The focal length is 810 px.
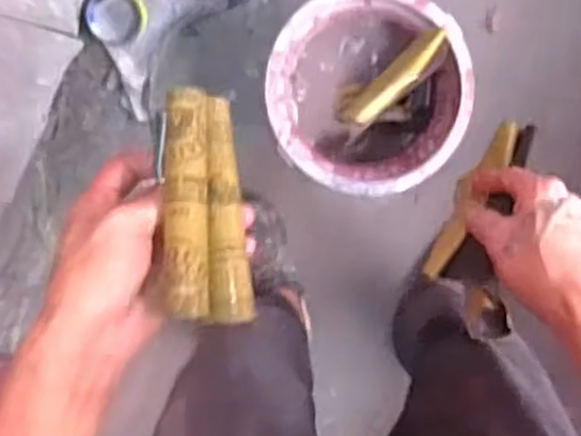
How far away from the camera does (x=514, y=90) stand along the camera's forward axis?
50.31 inches

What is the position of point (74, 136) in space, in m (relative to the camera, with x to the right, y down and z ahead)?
(-0.322, -0.122, 1.230)

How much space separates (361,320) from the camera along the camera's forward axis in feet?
4.201

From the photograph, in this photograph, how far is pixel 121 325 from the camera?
0.460 m

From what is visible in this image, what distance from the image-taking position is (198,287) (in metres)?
0.473

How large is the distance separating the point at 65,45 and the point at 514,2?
26.69 inches

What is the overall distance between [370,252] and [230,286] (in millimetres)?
801

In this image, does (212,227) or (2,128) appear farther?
(2,128)

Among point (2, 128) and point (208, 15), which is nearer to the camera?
point (2, 128)

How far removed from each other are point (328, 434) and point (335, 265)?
263 millimetres

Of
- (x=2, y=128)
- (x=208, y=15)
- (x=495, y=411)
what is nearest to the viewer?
(x=495, y=411)

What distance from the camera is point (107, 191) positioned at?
0.512 meters

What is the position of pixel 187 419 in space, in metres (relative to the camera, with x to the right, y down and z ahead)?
(-0.084, 0.166, 0.677)

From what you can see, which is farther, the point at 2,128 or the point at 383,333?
the point at 383,333

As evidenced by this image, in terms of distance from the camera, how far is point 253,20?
1241 millimetres

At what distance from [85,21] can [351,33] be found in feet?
1.258

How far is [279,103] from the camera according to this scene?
3.548 feet

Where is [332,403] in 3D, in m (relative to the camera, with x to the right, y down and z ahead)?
(0.067, 0.291, 1.277)

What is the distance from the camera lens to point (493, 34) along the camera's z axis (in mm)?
1252

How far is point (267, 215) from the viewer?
1.296 metres

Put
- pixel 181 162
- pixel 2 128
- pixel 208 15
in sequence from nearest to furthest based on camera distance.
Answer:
pixel 181 162
pixel 2 128
pixel 208 15

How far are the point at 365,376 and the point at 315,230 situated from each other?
245 mm

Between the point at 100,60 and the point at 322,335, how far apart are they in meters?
0.541
